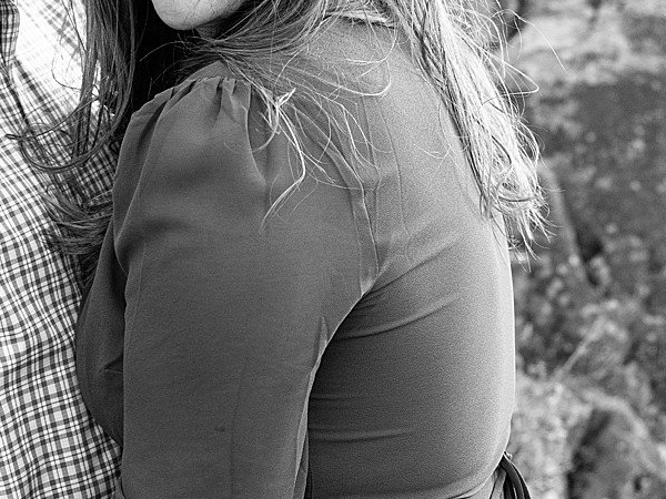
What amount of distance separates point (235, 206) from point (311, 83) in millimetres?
184

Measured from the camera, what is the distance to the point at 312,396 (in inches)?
62.3

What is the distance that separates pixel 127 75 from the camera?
1.88 m

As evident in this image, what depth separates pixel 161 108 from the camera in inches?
60.1

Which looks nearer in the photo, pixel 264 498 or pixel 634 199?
pixel 264 498

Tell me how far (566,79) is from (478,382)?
3718mm

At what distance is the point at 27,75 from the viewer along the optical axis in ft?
6.51

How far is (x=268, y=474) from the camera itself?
1.50m

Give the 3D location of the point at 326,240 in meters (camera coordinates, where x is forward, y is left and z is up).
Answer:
(1.45, 0.01, 0.01)

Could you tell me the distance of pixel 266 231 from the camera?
55.9 inches

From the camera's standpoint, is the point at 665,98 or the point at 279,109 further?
the point at 665,98

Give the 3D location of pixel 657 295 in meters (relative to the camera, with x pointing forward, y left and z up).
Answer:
(5.48, -1.25, -0.18)

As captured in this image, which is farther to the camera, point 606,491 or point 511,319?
point 606,491

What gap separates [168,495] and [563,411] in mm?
3579

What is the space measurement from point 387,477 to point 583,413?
11.4ft

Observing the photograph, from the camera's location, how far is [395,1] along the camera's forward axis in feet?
5.54

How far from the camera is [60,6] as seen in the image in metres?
2.26

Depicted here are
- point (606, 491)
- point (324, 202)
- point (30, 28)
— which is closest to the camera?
point (324, 202)

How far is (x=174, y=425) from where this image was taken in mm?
1481

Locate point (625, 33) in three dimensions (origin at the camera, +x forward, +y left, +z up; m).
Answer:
(5.35, -1.11, 0.82)

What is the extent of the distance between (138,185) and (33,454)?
454 millimetres

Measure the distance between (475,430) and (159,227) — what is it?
0.46 m

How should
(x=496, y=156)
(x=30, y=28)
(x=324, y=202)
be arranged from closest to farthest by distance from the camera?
1. (x=324, y=202)
2. (x=496, y=156)
3. (x=30, y=28)
